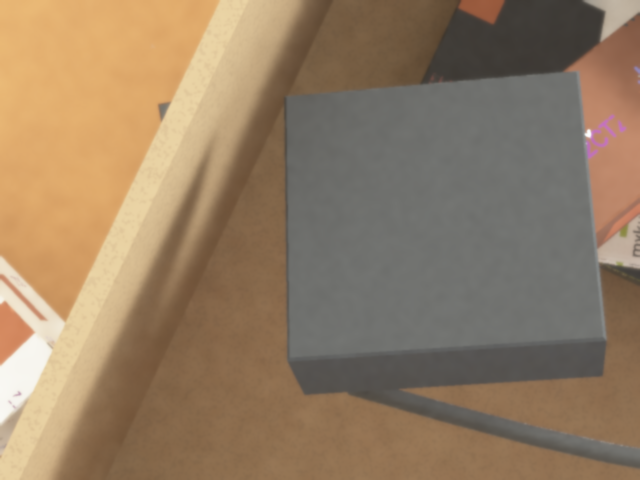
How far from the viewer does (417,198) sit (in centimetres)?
39.7

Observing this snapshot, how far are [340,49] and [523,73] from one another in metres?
0.080

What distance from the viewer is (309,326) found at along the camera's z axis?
388 millimetres

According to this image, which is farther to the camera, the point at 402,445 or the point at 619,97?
the point at 402,445

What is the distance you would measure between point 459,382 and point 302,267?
0.054 meters

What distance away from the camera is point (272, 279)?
585mm

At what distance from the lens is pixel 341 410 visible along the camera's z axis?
0.582 metres

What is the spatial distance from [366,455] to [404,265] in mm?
206

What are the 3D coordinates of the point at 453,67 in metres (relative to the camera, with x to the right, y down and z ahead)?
(0.049, -0.064, 0.549)

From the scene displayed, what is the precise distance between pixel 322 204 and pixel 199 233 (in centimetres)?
11.4

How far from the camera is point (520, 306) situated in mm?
382

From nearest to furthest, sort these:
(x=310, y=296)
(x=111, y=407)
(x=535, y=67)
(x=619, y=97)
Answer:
1. (x=310, y=296)
2. (x=619, y=97)
3. (x=111, y=407)
4. (x=535, y=67)

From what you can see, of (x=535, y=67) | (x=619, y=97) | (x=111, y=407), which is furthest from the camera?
(x=535, y=67)

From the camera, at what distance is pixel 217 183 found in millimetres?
490

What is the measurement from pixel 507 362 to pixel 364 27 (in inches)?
9.25

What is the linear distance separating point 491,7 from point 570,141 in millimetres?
163

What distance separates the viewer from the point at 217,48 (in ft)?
1.220

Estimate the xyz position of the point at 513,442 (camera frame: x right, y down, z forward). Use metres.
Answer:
(0.075, 0.079, 0.581)

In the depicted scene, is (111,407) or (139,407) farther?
(139,407)

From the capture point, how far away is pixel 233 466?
1.905 feet

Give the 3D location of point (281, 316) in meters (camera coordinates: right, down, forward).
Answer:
(-0.015, 0.030, 0.584)

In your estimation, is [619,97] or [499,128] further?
[619,97]

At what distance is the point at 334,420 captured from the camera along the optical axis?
0.582 m
